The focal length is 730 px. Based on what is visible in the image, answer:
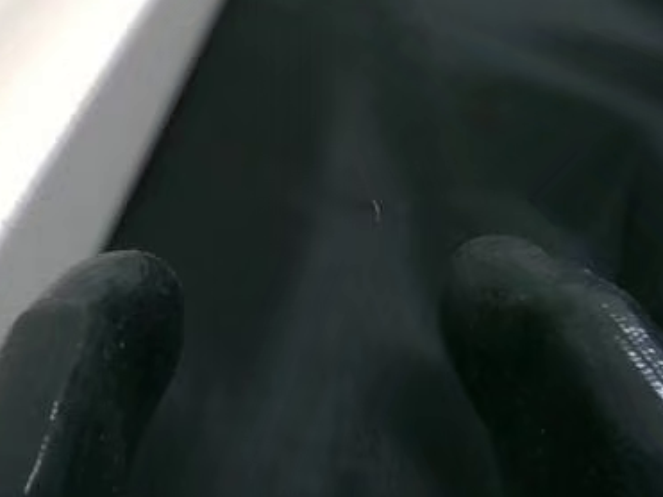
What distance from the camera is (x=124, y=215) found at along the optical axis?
0.17 metres

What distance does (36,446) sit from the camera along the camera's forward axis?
58 mm

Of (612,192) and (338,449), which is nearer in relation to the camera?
(338,449)

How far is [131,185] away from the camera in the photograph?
17.8 cm

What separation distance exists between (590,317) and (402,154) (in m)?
0.12

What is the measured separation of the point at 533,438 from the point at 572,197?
0.11 metres

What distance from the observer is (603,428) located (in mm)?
69

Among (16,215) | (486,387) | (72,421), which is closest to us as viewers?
(72,421)

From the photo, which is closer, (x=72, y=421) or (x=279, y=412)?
(x=72, y=421)

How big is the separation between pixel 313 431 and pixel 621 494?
0.07 metres

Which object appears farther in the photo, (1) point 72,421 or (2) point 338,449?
(2) point 338,449

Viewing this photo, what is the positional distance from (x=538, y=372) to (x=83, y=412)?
4.6cm

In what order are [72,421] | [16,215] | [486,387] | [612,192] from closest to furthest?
[72,421] → [486,387] → [16,215] → [612,192]

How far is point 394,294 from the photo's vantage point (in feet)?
0.50

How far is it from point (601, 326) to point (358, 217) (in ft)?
0.34

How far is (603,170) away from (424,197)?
0.04 meters

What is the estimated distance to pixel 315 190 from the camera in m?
0.18

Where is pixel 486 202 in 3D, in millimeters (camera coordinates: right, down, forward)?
(36, -11, 175)

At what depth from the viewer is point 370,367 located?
0.14 meters

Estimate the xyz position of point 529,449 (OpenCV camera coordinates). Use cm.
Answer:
(2.0, 2.1, 7.8)

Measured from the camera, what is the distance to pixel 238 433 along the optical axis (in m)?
0.13

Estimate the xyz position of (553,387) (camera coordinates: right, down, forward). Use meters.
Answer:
(0.022, 0.014, 0.076)

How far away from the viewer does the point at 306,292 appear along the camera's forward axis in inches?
6.09
